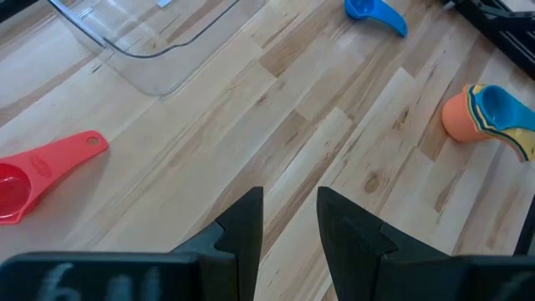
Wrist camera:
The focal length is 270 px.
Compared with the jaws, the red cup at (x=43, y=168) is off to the left.
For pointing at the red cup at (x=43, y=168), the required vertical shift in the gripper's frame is down.
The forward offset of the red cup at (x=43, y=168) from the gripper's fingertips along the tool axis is 0.146 m.
